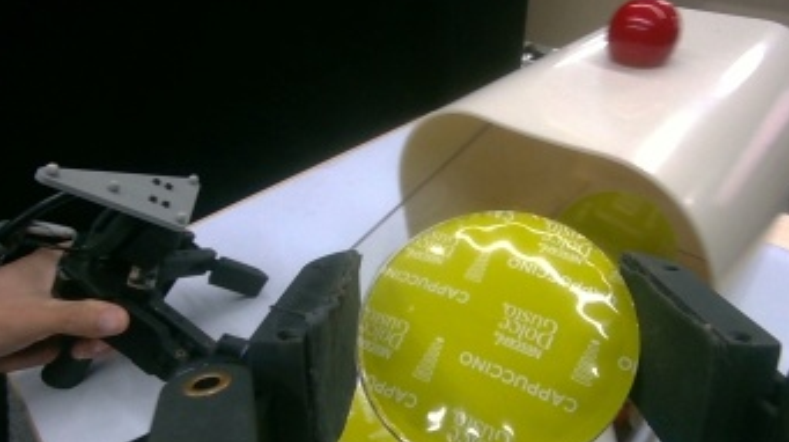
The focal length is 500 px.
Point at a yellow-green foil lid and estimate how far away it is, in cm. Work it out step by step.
Pixel: (500, 329)
Endpoints: (362, 342), (637, 342)
Size in the image = 637 - 362 = 275 px
True size: about 4.9 cm
Depth = focal length * true size / size in the image = 500 * 4.9 / 275 = 8.9 cm
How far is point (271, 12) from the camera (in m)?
0.841
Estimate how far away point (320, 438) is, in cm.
7.4
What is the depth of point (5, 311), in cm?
27.3
